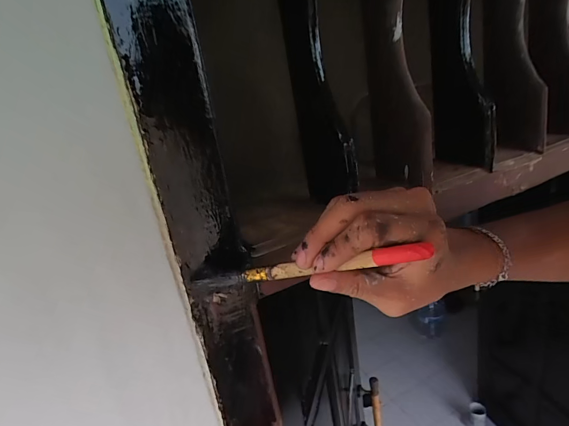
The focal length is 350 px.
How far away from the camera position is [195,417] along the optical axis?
0.302m

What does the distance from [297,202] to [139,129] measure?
8.13 inches

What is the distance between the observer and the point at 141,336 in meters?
0.270

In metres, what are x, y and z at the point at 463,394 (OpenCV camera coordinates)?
(1.142, 1.159, 2.236)

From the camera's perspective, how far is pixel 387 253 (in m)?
0.196

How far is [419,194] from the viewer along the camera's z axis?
0.720ft

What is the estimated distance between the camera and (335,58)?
1.372 feet

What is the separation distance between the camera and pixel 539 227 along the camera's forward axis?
1.022ft

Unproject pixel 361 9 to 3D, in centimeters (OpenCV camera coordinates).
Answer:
(6.9, -18.3, 31.4)

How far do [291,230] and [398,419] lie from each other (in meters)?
2.407

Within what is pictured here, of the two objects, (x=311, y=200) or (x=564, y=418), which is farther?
(x=564, y=418)

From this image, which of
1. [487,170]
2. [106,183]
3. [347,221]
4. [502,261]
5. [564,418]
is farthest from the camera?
[564,418]

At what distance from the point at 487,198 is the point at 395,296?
0.259 m

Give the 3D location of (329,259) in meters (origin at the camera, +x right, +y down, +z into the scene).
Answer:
(0.026, 0.028, 0.206)

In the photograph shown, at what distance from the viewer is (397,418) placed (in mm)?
2218

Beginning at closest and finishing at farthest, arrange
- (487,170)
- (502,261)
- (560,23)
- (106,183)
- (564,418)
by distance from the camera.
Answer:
1. (106,183)
2. (502,261)
3. (487,170)
4. (560,23)
5. (564,418)

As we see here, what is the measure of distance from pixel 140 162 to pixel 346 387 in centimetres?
127.6

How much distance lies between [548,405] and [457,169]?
1727mm

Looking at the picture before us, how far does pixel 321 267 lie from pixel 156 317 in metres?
0.143

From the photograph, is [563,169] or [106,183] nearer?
[106,183]

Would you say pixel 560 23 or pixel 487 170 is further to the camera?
pixel 560 23

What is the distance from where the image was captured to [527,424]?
183.5cm

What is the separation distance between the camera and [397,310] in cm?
23.2
